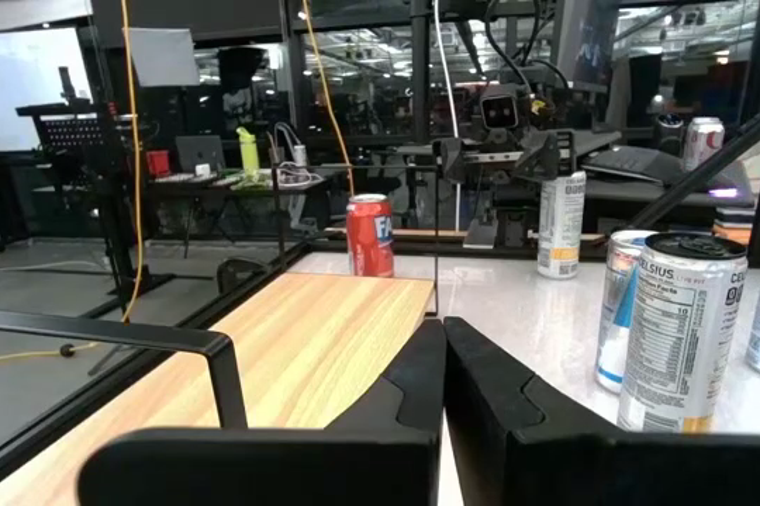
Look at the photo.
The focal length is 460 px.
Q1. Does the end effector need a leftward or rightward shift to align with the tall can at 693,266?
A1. right

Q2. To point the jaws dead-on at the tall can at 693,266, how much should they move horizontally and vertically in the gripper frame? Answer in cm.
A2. right: 15.8cm; down: 3.6cm

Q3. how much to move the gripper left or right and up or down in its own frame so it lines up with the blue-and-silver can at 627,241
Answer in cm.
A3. right: 17.9cm; down: 5.9cm

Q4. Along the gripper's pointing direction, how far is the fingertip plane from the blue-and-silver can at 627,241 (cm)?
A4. 25.8cm

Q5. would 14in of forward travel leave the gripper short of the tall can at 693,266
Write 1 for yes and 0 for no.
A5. 0

